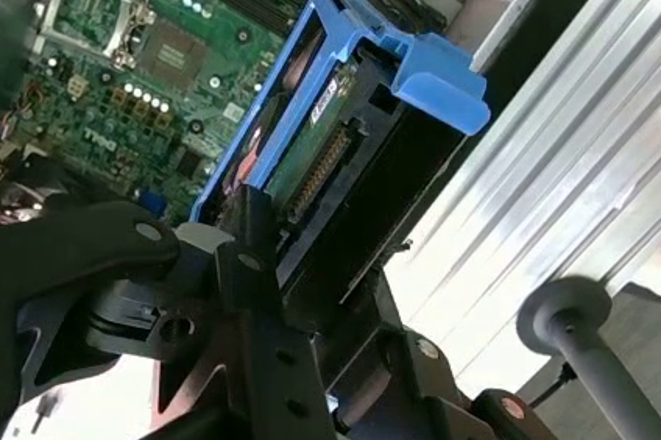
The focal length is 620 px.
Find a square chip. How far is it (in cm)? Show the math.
Pixel: (173, 55)
Endpoints: (146, 42), (200, 69)
Span in pixels = sqrt((200 - 146)^2 + (69 - 42)^2) = 60 px
Physical span ≈ 4.3 cm
Depth = focal length * physical span / span in pixels = 620 * 4.3 / 60 = 44.4 cm
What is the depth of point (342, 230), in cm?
13.7
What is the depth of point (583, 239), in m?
0.52
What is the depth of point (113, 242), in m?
0.10
